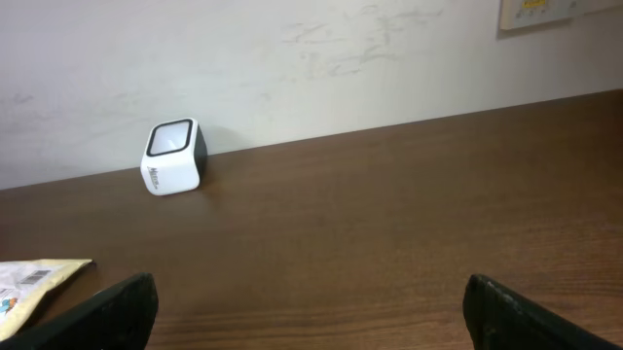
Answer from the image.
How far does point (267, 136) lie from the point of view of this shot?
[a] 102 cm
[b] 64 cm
[b] 64 cm

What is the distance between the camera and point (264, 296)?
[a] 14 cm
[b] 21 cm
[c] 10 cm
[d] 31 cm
[d] 31 cm

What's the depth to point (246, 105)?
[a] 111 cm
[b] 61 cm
[b] 61 cm

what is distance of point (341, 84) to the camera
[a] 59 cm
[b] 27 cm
[a] 59 cm

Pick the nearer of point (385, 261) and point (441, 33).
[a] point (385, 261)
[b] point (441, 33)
[a] point (385, 261)

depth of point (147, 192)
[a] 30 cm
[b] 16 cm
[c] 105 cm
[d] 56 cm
[d] 56 cm

